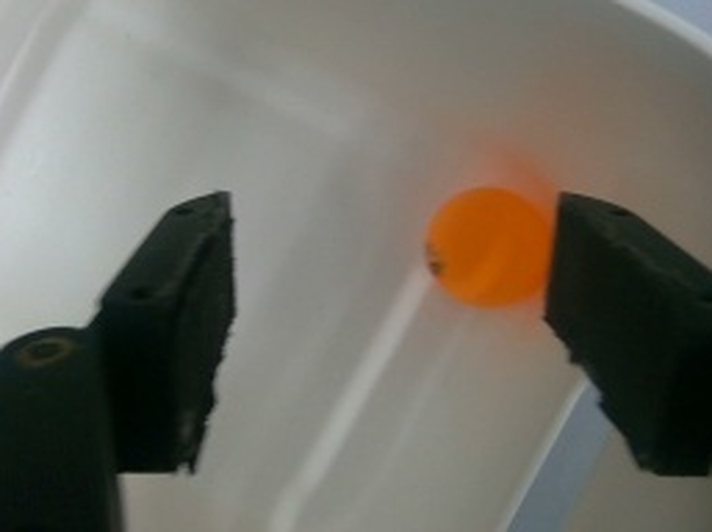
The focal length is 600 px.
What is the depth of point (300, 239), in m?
0.238
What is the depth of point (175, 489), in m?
0.241
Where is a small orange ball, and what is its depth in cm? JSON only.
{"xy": [488, 245], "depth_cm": 20.3}
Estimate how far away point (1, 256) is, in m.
0.250
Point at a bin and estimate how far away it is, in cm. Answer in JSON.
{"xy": [98, 76], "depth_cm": 24.7}
